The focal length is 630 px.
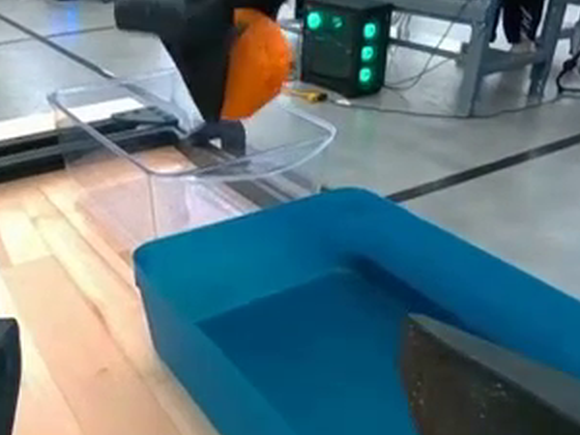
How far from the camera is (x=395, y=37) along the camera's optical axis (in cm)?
376.9

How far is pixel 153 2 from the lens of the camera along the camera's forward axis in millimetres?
374

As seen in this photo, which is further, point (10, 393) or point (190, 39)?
point (190, 39)

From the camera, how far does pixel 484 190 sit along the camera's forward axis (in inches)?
102.70

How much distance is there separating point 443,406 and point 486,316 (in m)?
0.327

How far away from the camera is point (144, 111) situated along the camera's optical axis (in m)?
0.746

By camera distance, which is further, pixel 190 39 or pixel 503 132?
pixel 503 132

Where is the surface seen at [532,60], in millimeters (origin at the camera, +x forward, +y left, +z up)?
(3646, -1241, 822)

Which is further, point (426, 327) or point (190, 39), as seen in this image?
point (190, 39)

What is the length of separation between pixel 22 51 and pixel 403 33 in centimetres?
256.3

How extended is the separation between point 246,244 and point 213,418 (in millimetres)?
131

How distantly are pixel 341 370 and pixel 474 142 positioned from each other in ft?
9.224

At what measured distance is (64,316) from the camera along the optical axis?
0.419 m

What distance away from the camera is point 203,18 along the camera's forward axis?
38.0 cm

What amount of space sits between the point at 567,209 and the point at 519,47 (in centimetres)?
147.1

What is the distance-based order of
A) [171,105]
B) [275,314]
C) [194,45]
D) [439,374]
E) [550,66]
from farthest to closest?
[550,66] > [171,105] > [275,314] > [194,45] > [439,374]

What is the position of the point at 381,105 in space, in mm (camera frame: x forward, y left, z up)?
(3502, -462, 592)

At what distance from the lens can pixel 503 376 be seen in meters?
0.087

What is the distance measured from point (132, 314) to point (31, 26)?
5.068 metres

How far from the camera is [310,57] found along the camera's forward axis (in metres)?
3.717

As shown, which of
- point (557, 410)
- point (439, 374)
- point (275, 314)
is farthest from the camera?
point (275, 314)

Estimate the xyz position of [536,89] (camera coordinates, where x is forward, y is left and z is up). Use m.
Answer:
(3.723, -1.288, 0.683)

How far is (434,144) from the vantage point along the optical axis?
3.021m
